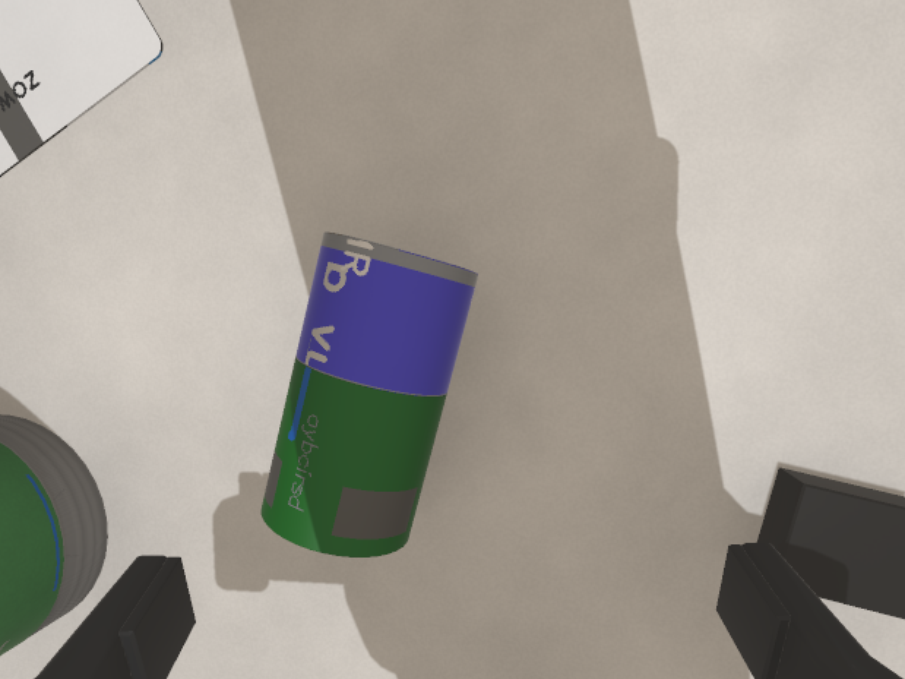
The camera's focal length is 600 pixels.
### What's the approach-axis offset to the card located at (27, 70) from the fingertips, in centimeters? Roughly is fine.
The card located at (27, 70) is 8 centimeters ahead.

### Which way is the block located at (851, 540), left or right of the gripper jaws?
Right, judging by the image.

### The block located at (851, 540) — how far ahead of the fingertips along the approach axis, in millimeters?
Approximately 9 millimeters.

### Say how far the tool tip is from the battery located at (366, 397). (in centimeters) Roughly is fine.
Around 4 centimeters to the battery located at (366, 397).

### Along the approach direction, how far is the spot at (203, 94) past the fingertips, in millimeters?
The spot at (203, 94): 70 millimeters.

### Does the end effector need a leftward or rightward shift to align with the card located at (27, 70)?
I'm going with left.

